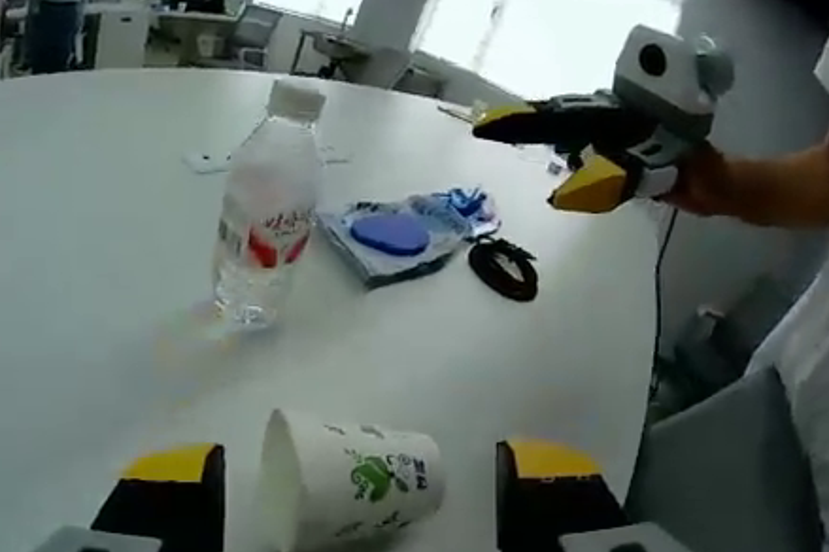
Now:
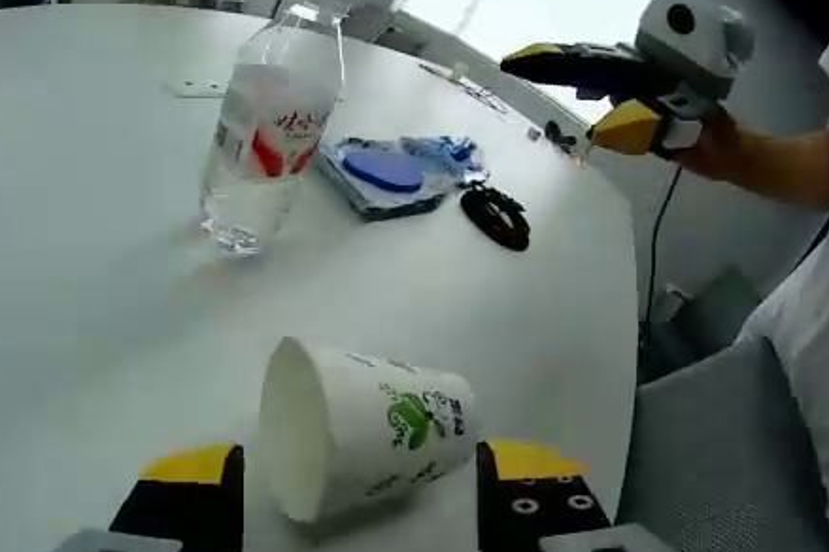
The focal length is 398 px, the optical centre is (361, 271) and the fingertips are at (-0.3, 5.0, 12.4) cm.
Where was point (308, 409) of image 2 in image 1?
[289, 466]
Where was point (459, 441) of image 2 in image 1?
[423, 493]
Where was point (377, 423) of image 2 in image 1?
[341, 481]
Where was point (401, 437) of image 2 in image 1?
[363, 492]
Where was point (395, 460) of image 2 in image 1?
[359, 510]
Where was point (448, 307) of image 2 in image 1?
[446, 365]
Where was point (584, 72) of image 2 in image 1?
[558, 128]
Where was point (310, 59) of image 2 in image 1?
[294, 162]
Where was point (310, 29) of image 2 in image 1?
[293, 131]
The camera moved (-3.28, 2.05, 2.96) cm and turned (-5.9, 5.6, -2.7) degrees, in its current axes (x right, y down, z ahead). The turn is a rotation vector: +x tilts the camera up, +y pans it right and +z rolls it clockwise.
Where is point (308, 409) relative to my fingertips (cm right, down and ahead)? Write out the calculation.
Match in image 1: (289, 466)
Lens distortion: too large to triangulate
Depth by eye ≈ 13.2 cm
Right of the camera ≈ -1.8 cm
Down from the camera ≈ 4.8 cm
Offset = (right, down, depth) - fingertips = (-1.8, 4.8, 13.2) - (-0.3, 5.0, 12.4) = (-1.5, -0.2, 0.8) cm
If I closed now, would that point be between the fingertips? maybe
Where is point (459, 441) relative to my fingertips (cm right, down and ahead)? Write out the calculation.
Match in image 1: (423, 493)
Lens distortion: large, but it has little effect on this depth
Corrected for the turn = (423, 493) rotated by (5.9, -5.6, 2.7) degrees = (373, 442)
Shift in x = 373 - 459 = -86 px
Pixels from centre = 373 - 361 = 12 px
Depth = (focal length × move right - pixels from centre × move ahead) / shift = (398 × (-3.28) - 12 × 2.96) / (-86) = (-1305.44 - 35.52) / (-86) = -1340.96 / (-86) = 15.6 cm
Right of the camera ≈ 4.3 cm
Down from the camera ≈ 7.3 cm
Offset = (right, down, depth) - fingertips = (4.3, 7.3, 15.6) - (-0.3, 5.0, 12.4) = (4.6, 2.3, 3.2) cm
If I closed now, would that point be between the fingertips? no
